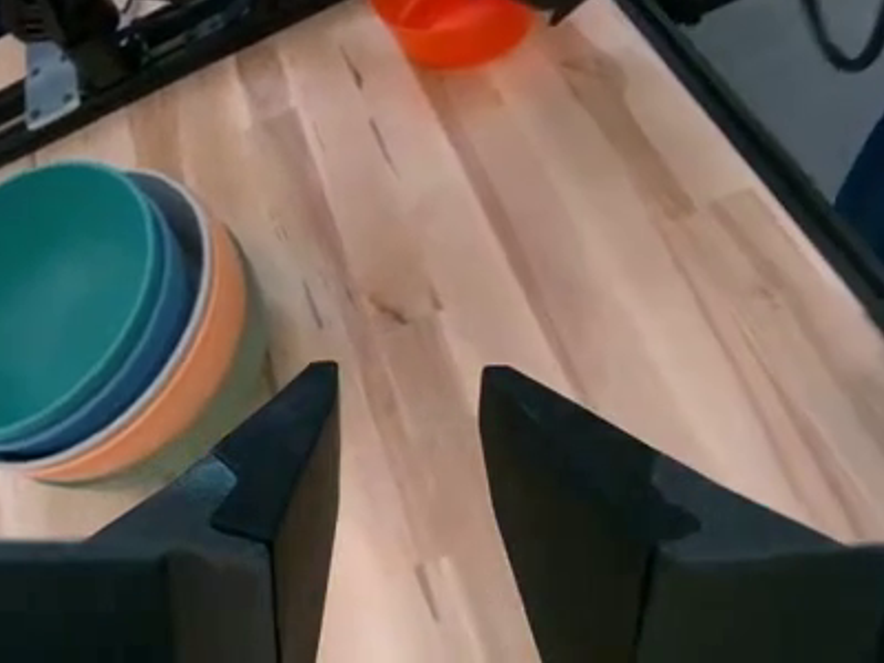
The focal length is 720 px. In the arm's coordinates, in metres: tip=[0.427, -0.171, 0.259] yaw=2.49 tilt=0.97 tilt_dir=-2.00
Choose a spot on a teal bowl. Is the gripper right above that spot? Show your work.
Teal bowl: at (27, 299)
Where the gripper would land: (556, 621)
Error right in the image: about -0.252 m
Error up in the image: about 0.160 m
Image right, in the arm's axes = (cos(yaw), sin(yaw)) = (cos(2.49), sin(2.49)) = (-0.795, 0.606)
Image up, in the arm's axes = (-sin(yaw), cos(yaw)) = (-0.606, -0.795)
Move = error right * image right + error up * image up = -0.252 * (-0.795, 0.606) + 0.160 * (-0.606, -0.795) = (0.103, -0.280) m
Goal = tip + move = (0.427, -0.171) + (0.103, -0.280) = (0.530, -0.451) m
Length of the move = sqrt(0.103^2 + (-0.280)^2) = 0.298 m
Lined up (within 0.02 m)? 0.298 >= 0.02, so no
